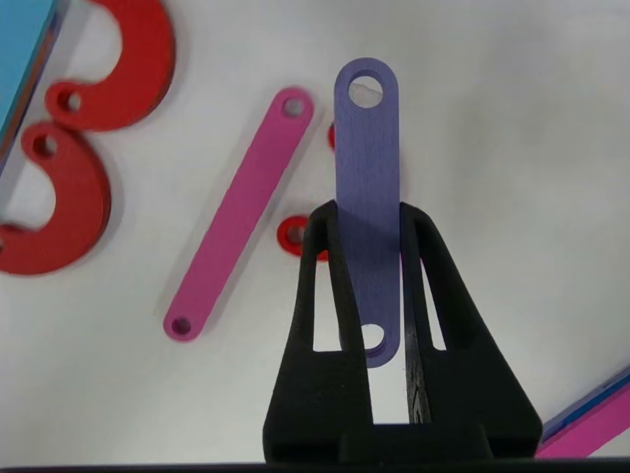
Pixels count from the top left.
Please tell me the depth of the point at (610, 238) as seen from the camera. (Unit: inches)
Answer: It's about 8.1 in away.
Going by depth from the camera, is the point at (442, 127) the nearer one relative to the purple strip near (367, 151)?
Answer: nope
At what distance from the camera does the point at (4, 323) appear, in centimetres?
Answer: Around 20.8 cm.
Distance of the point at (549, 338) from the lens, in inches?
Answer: 8.5 in from the camera.
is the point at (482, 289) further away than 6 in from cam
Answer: yep
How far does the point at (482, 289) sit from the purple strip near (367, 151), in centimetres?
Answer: That's roughly 12.6 cm.
